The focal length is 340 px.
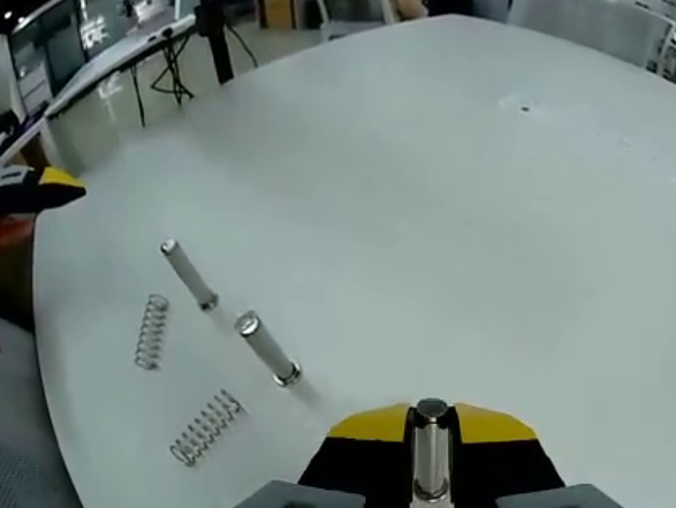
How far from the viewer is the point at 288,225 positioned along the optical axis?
0.267m

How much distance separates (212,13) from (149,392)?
633 mm

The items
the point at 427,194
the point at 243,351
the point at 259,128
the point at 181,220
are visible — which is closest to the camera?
the point at 243,351

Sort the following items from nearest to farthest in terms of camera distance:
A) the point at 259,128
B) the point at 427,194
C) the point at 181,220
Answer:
1. the point at 427,194
2. the point at 181,220
3. the point at 259,128

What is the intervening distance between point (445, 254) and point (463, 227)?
31 mm

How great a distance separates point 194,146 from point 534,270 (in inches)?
15.91

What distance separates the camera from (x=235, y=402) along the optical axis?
17.7 cm

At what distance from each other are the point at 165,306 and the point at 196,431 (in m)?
0.099

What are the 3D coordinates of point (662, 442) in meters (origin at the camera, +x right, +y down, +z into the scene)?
(0.170, 0.109, 0.102)

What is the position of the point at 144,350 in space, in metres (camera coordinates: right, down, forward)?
(-0.142, 0.065, 0.210)

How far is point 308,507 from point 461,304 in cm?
16.3

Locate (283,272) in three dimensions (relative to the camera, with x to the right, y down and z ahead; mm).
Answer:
(-38, 13, 235)

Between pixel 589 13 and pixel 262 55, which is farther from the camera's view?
pixel 262 55

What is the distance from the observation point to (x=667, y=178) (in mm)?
243

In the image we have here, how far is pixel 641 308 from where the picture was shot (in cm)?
16.1

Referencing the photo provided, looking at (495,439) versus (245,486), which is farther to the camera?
(245,486)

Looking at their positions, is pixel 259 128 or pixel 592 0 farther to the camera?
pixel 592 0

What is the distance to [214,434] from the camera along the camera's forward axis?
16.6 centimetres

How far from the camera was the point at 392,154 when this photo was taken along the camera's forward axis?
1.031ft

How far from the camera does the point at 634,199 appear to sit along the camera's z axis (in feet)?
0.749

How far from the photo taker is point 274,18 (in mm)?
4213

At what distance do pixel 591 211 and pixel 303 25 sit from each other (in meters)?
5.104

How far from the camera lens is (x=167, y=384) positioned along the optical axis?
0.191 metres
